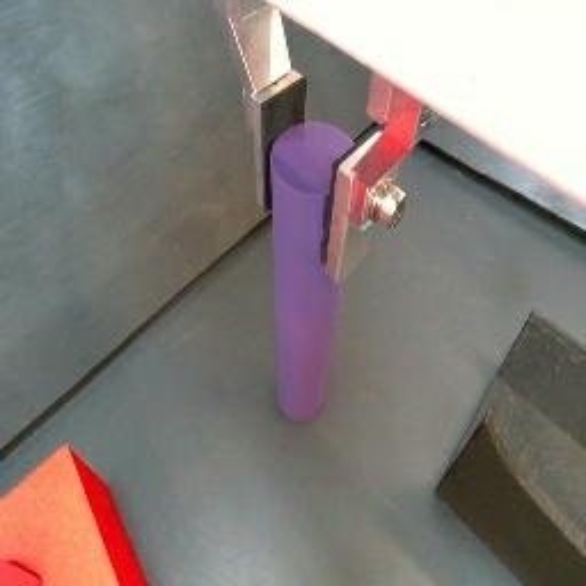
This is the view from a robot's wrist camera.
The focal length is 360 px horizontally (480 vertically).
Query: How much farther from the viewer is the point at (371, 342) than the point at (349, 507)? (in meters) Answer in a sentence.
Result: The point at (371, 342) is farther from the camera than the point at (349, 507) by 0.055 m.
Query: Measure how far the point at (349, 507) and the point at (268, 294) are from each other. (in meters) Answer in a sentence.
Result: The estimated distance from the point at (268, 294) to the point at (349, 507) is 0.136 m.
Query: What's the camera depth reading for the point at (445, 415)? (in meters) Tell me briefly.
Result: The point at (445, 415) is at a depth of 0.240 m.
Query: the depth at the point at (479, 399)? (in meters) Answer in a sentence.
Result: Measured from the camera, the point at (479, 399) is 0.244 m away.
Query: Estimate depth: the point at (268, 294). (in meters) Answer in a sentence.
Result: The point at (268, 294) lies at roughly 0.296 m from the camera.
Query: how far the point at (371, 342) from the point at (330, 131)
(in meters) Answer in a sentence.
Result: A straight line from the point at (371, 342) to the point at (330, 131) would be 0.150 m long.
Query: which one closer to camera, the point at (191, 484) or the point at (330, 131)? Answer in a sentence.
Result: Of the point at (330, 131) and the point at (191, 484), the one nearer the lens is the point at (330, 131).
